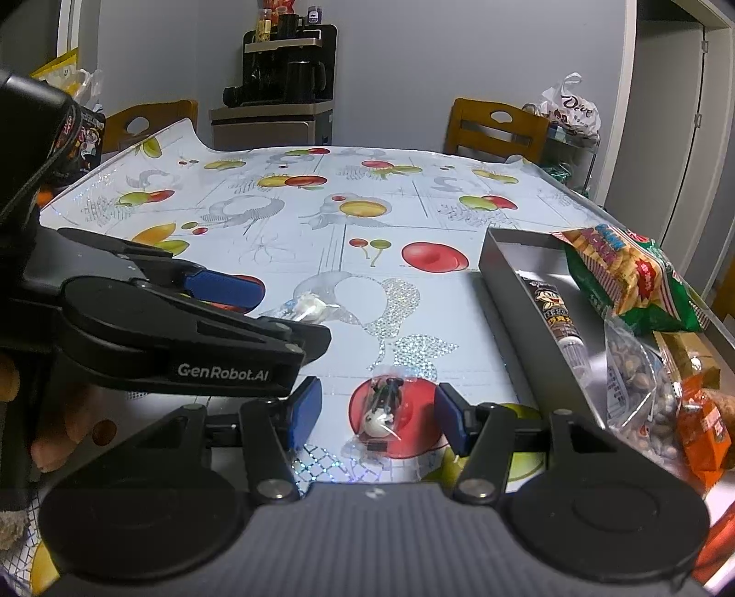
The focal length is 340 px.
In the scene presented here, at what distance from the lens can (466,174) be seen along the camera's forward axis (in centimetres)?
57.0

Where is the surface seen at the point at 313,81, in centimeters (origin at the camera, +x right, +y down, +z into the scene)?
(-24.1, -89.2, 112.4)

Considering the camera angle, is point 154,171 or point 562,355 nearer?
point 562,355

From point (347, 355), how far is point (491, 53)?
1.52 m

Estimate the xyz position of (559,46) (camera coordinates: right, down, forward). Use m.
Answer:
(0.823, -1.159, 1.014)

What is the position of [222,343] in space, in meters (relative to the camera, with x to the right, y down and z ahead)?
(-0.047, 0.011, 0.098)

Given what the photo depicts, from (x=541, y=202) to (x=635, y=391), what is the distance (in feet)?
1.40

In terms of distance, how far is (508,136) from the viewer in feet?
4.11

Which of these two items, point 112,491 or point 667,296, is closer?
point 112,491

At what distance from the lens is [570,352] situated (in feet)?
0.58

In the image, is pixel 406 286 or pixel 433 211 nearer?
pixel 406 286

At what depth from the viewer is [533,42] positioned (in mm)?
1029

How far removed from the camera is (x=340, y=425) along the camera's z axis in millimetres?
159

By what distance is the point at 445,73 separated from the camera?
1.19 m

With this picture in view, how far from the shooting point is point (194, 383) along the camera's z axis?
0.09 m

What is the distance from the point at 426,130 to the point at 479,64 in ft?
1.33

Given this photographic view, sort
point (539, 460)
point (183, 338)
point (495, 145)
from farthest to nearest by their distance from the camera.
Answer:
point (495, 145), point (539, 460), point (183, 338)

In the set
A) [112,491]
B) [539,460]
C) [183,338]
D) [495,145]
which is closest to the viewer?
[112,491]

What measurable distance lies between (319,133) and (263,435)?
1300 millimetres

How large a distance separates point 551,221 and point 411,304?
0.30 meters

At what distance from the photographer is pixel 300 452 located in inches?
5.73

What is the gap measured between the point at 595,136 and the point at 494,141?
0.45 meters

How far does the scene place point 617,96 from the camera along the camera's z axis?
1092 mm
